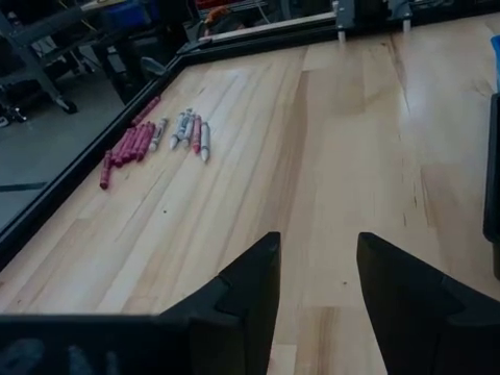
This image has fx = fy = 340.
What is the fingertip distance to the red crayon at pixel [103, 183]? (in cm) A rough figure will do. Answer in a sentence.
The gap is 36 cm.
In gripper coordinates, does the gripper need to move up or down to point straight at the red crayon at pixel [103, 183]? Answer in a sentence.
Move down.
